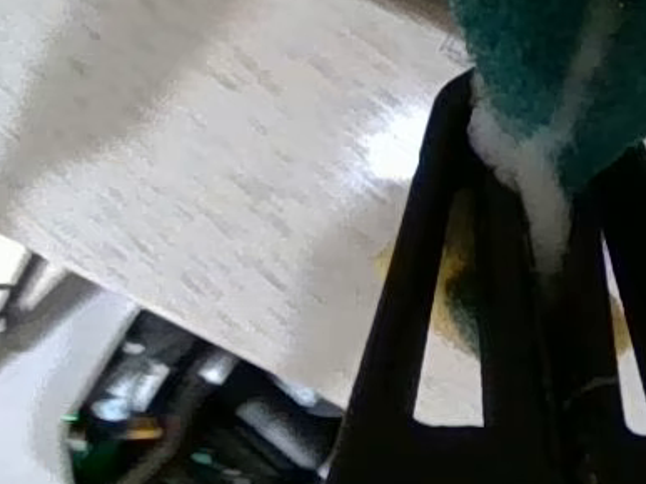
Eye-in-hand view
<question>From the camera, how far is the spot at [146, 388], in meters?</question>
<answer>Approximately 1.064 m.</answer>
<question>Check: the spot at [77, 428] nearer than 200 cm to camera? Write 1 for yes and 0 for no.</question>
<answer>1</answer>
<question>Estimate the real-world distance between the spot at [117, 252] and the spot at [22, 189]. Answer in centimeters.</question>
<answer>Approximately 3.3 cm.</answer>
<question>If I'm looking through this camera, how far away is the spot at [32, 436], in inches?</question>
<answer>Approximately 45.1 in.</answer>
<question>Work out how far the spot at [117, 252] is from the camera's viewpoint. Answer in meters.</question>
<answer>Approximately 0.292 m.</answer>
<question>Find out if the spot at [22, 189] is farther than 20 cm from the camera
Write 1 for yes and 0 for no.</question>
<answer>1</answer>
